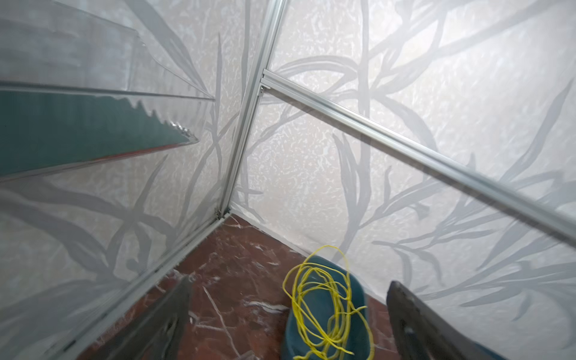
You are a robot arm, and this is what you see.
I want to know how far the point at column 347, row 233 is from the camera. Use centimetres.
58.9 centimetres.

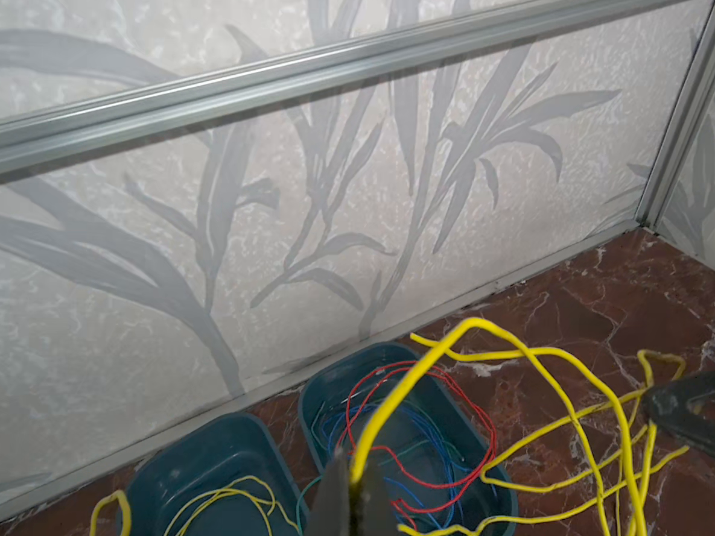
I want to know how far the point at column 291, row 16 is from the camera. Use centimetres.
36.9 centimetres.

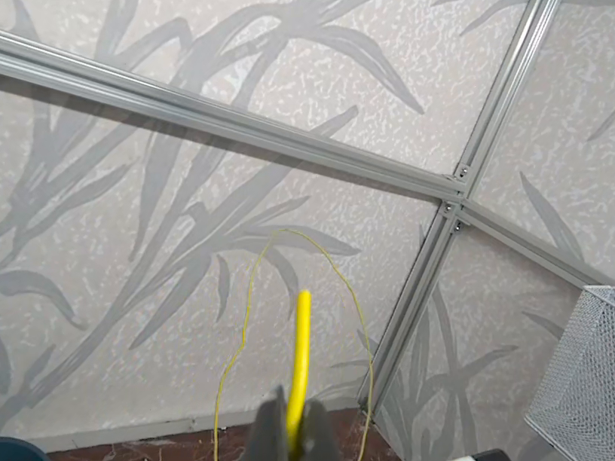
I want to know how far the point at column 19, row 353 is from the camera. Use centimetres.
56.4 centimetres.

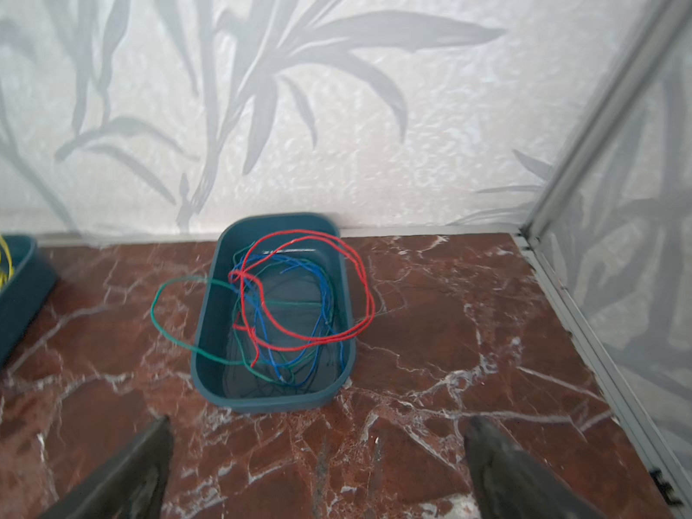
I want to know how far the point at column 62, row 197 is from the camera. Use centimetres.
43.8 centimetres.

